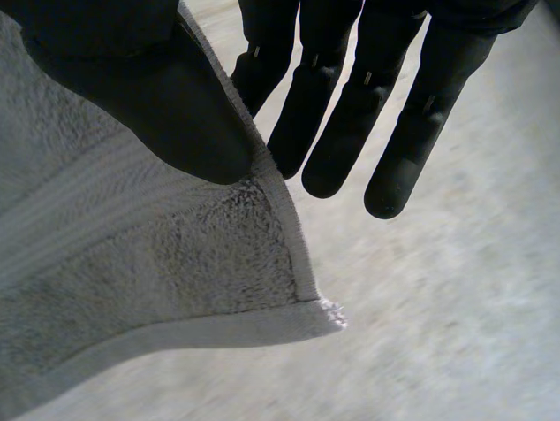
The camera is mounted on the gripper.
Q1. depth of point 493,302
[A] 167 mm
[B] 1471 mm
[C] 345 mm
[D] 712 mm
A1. D

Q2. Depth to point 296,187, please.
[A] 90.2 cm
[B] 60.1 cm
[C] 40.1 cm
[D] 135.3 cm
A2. B

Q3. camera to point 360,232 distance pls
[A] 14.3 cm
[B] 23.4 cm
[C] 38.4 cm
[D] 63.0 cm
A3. D

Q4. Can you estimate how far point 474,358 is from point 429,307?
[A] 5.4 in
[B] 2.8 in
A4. A

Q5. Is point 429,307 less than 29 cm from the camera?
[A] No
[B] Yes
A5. A

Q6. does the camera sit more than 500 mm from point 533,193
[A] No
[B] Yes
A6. B

